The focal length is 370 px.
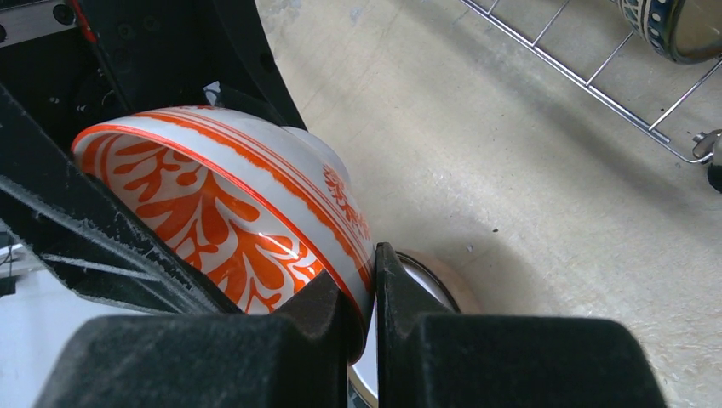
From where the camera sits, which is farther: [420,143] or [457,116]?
[420,143]

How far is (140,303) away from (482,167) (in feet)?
0.77

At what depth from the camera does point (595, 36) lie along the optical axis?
22.5 cm

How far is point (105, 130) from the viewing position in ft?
0.34

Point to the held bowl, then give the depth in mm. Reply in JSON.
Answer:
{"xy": [268, 180], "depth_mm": 90}

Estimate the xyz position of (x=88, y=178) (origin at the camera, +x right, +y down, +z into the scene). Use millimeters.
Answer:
(-86, -10, 112)

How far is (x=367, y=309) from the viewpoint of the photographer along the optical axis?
0.10m

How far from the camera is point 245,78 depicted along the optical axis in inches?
6.16

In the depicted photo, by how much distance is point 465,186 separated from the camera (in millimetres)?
292

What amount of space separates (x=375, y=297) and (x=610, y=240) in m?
0.19

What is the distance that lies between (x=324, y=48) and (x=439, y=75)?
15.8 centimetres

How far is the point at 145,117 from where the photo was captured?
0.322 ft

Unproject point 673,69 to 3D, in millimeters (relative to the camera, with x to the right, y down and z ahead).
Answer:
(168, -78, 201)

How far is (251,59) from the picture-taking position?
15.6cm

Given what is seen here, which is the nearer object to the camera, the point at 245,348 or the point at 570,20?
the point at 245,348

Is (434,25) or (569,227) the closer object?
(569,227)

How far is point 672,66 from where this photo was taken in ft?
0.66

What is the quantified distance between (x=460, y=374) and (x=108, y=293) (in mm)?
156
